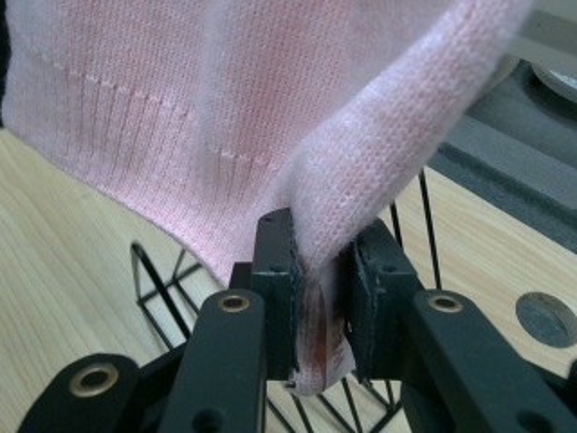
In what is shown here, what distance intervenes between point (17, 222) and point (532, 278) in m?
0.480

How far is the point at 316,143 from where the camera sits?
8.9 centimetres

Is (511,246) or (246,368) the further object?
(511,246)

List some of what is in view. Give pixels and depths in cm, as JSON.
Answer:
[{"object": "hem", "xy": [321, 298], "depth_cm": 9.2}]

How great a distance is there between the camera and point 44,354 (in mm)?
290

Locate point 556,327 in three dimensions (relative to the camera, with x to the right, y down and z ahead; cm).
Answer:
(21.9, 9.1, 32.1)

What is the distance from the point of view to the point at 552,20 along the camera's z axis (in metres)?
1.060

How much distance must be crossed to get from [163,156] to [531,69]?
2.016 meters

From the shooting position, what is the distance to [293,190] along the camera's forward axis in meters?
0.100

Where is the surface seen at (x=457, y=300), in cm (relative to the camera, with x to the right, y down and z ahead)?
(3.0, 1.5, 7.0)

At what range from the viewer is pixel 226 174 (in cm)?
15.0

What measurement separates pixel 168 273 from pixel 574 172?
56.79 inches

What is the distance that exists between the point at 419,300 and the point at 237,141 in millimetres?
90

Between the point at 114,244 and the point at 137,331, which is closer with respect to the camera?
the point at 137,331

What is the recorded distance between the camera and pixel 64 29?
135 mm

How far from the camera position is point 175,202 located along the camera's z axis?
164 millimetres

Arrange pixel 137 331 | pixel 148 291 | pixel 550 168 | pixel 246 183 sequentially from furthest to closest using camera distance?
1. pixel 550 168
2. pixel 148 291
3. pixel 137 331
4. pixel 246 183

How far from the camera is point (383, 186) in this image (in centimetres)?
8.1
